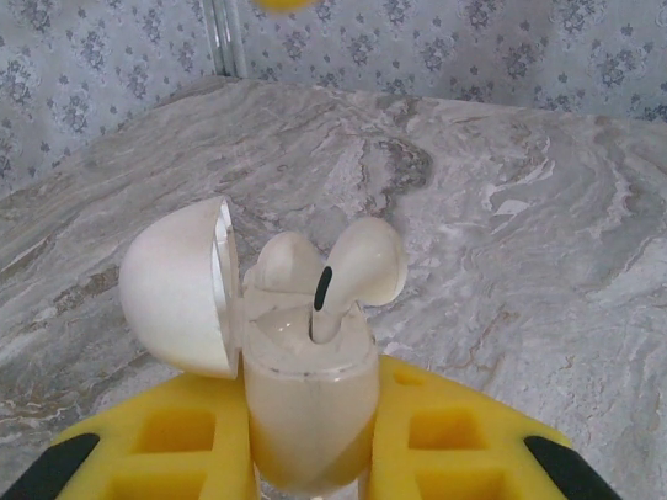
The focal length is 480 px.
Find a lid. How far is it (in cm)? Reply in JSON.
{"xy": [180, 266], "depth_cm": 6.6}
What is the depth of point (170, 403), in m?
0.068
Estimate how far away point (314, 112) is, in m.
0.641
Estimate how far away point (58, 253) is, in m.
0.436
